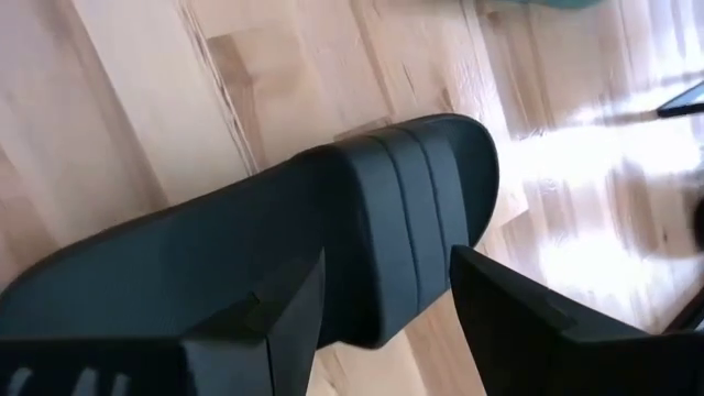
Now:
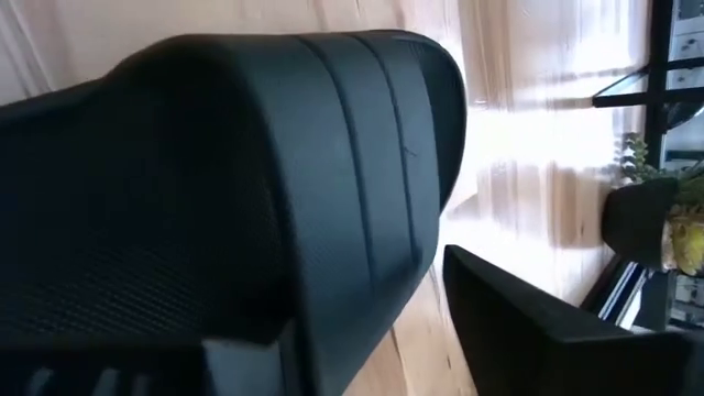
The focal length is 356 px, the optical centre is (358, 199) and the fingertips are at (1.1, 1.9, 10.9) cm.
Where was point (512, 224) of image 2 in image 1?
[571, 235]
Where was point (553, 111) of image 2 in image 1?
[606, 128]
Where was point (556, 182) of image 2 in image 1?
[619, 193]
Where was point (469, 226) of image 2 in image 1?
[523, 238]
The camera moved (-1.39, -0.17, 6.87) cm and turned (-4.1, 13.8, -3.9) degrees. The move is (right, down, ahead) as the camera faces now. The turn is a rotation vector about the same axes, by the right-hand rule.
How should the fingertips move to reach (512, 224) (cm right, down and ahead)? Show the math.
Same point in image 1: (571, 235)
Lens distortion: small
With the camera's turn undone = (571, 235) rotated by (4.1, -13.8, 3.9) degrees = (465, 217)
Disparity in x = 465 - 512 = -47 px
Pixels from centre = 465 - 358 = 107 px
Depth = (focal length × move right - pixels from centre × move ahead) / disparity = (356 × (-1.39) - 107 × 6.87) / (-47) = (-494.84 - 735.09) / (-47) = -1229.93 / (-47) = 26.2 cm
Right of the camera = (x - centre x) × depth / focal length = (512 - 358) × 26.2 / 356 = 11.3 cm
Down from the camera = (y - centre y) × depth / focal length = (224 - 199) × 26.2 / 356 = 1.8 cm
Offset = (right, down, depth) - fingertips = (11.3, 1.8, 26.2) - (1.1, 1.9, 10.9) = (10.2, -0.1, 15.3) cm
Would closing now pinch that exact spot? no
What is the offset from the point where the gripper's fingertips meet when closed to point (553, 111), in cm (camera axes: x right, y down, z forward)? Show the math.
Same point in image 1: (606, 128)
Lens distortion: small
With the camera's turn undone = (606, 128) rotated by (4.1, -13.8, 3.9) degrees = (502, 124)
Disparity in x = 502 - 553 = -51 px
Pixels from centre = 502 - 358 = 144 px
Depth = (focal length × move right - pixels from centre × move ahead) / disparity = (356 × (-1.39) - 144 × 6.87) / (-51) = (-494.84 - 989.28) / (-51) = -1484.12 / (-51) = 29.1 cm
Right of the camera ≈ 16.2 cm
Down from the camera ≈ -7.2 cm
Offset = (right, down, depth) - fingertips = (16.2, -7.2, 29.1) - (1.1, 1.9, 10.9) = (15.1, -9.1, 18.2) cm
Would closing now pinch that exact spot? no
